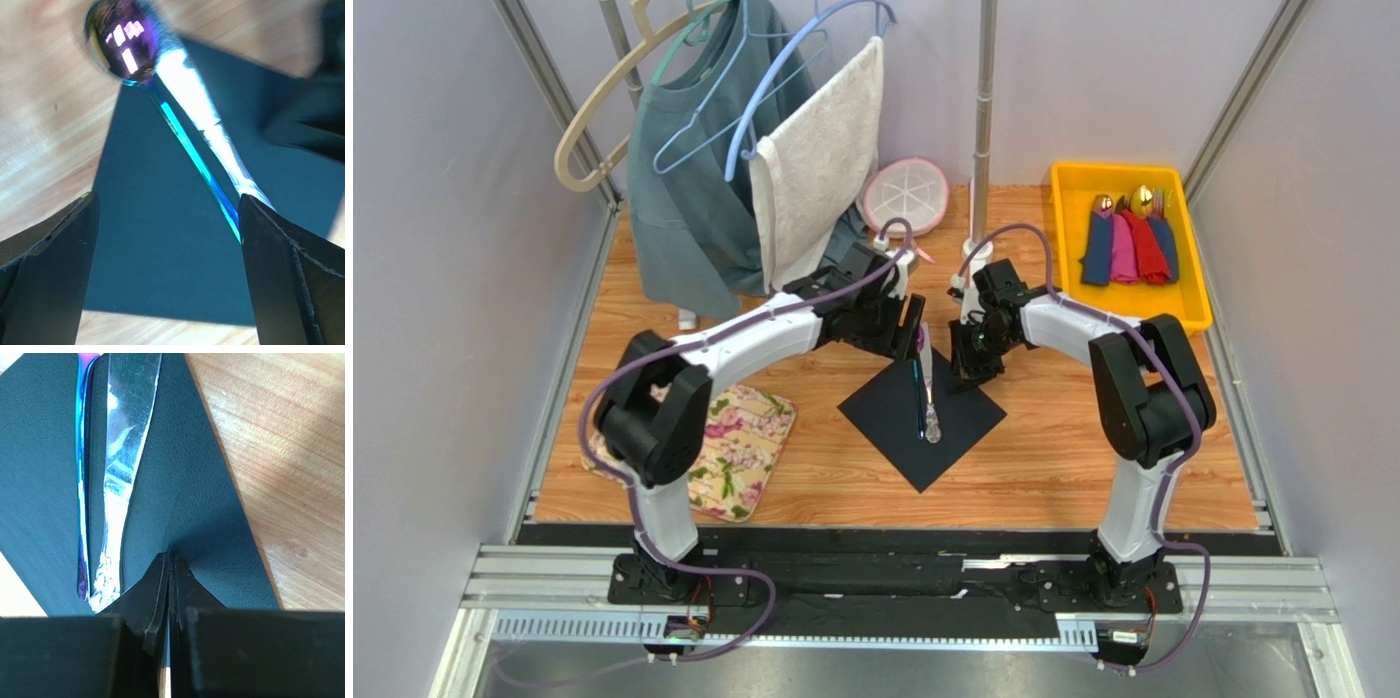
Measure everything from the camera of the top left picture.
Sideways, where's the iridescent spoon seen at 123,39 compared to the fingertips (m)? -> Left by 0.025 m.
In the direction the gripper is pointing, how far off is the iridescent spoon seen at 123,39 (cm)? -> 8.1 cm.
